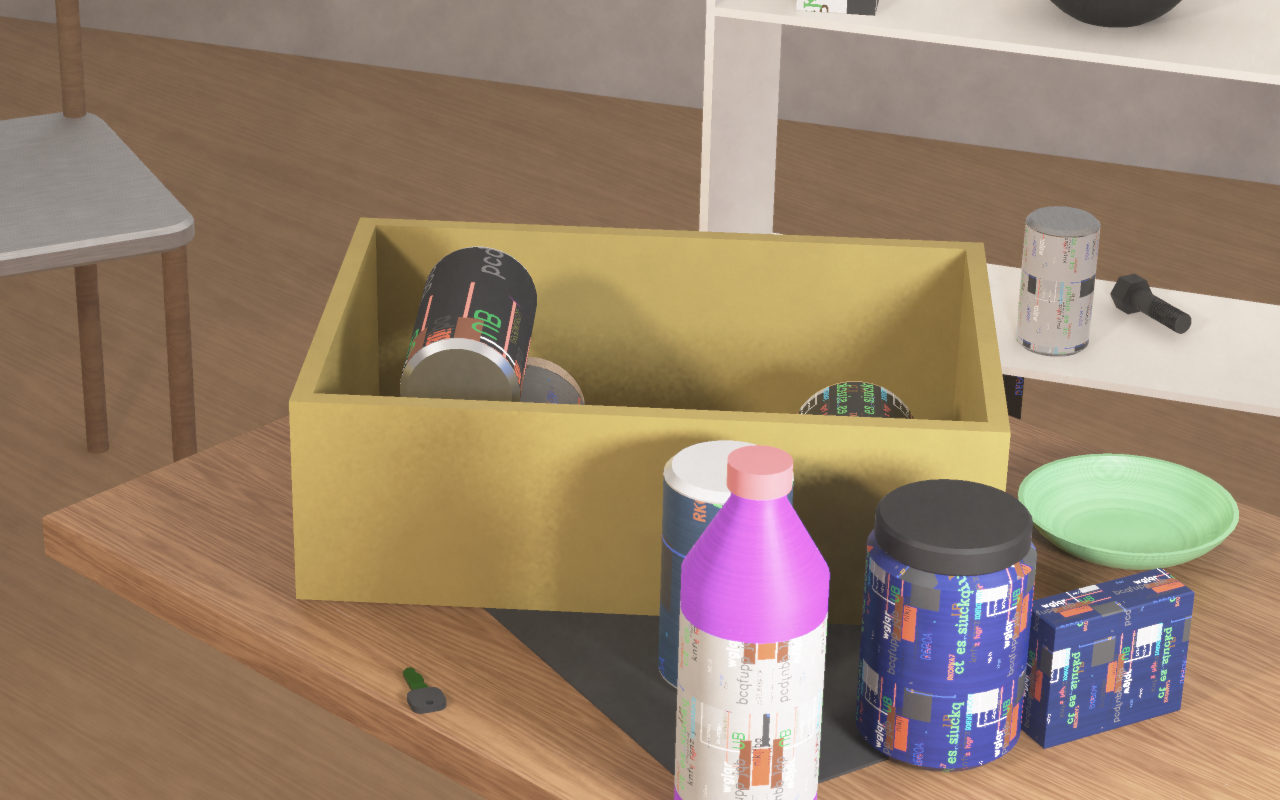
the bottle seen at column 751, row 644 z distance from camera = 1.3 meters
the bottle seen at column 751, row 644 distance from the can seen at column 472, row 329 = 0.3 meters
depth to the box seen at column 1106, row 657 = 1.4 meters
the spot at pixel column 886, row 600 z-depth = 1.4 meters
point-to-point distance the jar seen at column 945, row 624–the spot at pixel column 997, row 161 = 3.4 meters
